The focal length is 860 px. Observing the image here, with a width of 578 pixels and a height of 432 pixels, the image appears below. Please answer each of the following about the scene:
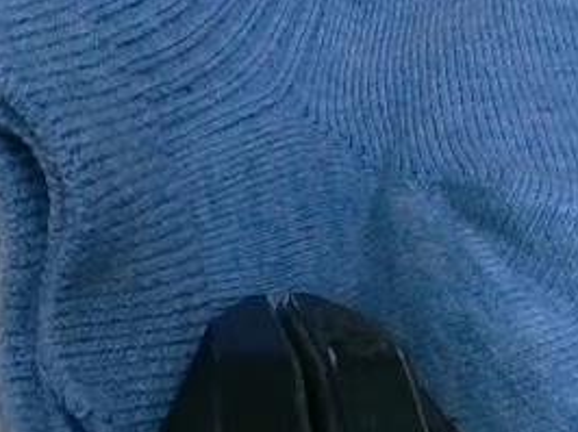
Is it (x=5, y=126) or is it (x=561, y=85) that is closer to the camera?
(x=5, y=126)

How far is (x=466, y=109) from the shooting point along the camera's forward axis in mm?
111

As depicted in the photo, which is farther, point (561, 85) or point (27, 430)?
point (561, 85)

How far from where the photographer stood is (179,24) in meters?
0.100

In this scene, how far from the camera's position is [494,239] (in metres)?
0.097

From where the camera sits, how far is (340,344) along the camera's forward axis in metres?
0.079

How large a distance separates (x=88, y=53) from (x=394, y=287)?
0.139ft

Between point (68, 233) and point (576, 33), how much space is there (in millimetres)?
77

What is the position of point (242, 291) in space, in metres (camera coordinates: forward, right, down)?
(0.093, -0.005, 0.008)

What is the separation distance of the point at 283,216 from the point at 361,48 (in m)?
0.029

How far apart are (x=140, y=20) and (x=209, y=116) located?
0.013m

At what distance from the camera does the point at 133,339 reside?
8.2cm

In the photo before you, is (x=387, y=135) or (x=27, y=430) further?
(x=387, y=135)

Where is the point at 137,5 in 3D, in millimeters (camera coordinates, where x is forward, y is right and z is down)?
(95, -17, -23)

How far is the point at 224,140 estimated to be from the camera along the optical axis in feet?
0.327

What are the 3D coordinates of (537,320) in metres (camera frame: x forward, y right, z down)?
(0.089, 0.025, 0.010)

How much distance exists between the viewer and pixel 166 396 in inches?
3.26

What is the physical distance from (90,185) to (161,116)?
19 mm

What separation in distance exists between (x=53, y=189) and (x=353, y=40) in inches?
2.16

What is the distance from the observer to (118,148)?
0.276ft

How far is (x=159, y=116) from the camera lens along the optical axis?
0.094 m
